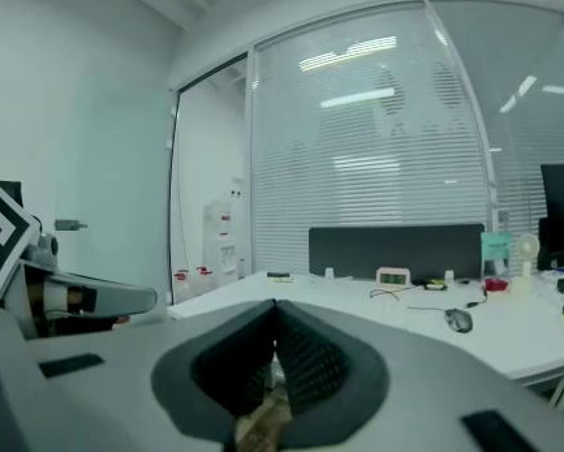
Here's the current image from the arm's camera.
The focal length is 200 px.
| the surface at <225, 278> z distance from camera (feet) | 7.3 |
| depth reading for the surface at <335, 86> (feet) | 3.1 |
| the surface at <193, 287> distance from lens (feet) | 6.2 |
| the surface at <209, 171> distance from viewpoint (feet) | 7.5 |
| direct distance the surface at <209, 171>–the surface at <306, 160> (feet) | 5.4 |
| closer to viewer the surface at <306, 160> vs the surface at <137, 108> | surface at <306, 160> |
